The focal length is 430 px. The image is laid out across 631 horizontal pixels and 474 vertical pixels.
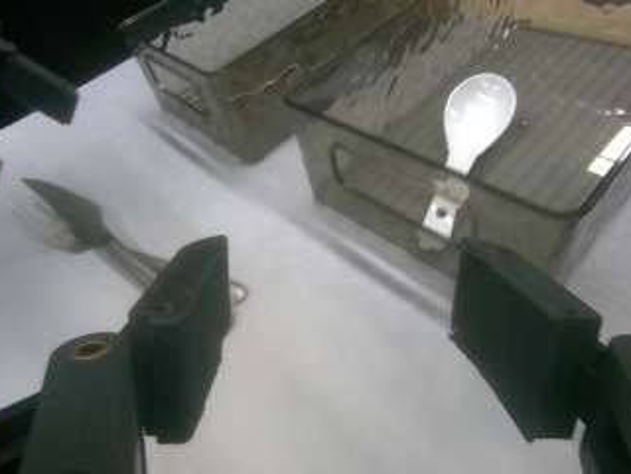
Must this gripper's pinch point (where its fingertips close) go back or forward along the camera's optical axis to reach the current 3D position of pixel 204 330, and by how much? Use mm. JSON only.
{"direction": "back", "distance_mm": 35}

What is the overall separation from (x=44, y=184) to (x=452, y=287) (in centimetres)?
30.3

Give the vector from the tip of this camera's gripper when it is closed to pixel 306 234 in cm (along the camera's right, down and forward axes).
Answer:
(-1.1, -0.9, 15.3)

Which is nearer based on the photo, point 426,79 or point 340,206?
point 340,206

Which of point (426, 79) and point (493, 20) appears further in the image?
point (493, 20)

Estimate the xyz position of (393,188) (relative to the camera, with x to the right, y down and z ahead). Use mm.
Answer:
(37, -23, 207)

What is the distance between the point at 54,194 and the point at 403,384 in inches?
11.04

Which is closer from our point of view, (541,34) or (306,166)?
(306,166)

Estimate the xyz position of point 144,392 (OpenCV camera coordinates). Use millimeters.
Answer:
(-27, 24, 67)

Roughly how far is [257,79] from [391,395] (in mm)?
209

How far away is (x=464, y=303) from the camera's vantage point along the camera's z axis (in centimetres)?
9.6

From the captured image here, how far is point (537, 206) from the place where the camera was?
0.15 meters

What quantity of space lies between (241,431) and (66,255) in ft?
0.61

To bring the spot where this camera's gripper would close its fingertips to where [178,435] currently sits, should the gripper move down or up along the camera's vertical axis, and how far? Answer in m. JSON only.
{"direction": "down", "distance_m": 0.026}

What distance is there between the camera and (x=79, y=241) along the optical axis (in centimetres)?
29.7

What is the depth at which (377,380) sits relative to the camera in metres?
0.20

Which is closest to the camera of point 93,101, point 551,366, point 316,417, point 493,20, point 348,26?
point 551,366

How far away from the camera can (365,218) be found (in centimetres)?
24.8

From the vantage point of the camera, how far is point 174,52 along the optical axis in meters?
0.38

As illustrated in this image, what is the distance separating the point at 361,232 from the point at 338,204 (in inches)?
0.88

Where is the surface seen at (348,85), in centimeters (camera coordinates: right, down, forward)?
(2.0, -9.2, 26.1)

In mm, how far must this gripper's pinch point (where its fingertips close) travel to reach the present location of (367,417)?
109

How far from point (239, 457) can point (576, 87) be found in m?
0.32

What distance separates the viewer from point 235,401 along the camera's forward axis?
8.12 inches

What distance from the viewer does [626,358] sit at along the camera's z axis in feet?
0.21

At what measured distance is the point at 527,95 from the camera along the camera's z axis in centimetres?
30.6

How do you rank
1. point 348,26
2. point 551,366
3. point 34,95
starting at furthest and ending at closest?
point 348,26 → point 34,95 → point 551,366
